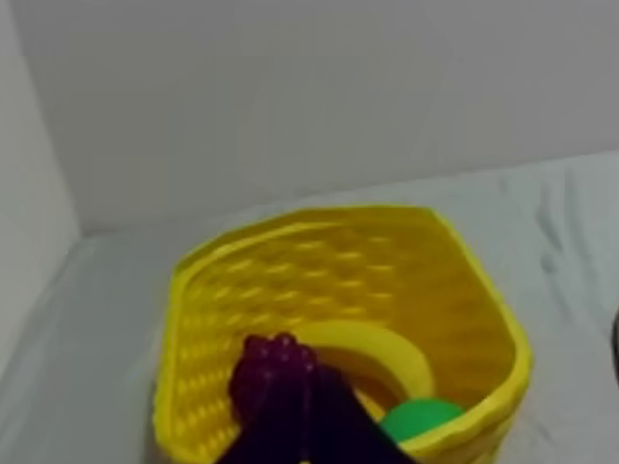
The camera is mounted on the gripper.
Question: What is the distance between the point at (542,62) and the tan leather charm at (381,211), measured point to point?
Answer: tan leather charm not found

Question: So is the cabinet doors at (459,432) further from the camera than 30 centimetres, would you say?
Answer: not in this picture

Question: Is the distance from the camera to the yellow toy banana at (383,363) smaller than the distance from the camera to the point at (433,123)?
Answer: yes

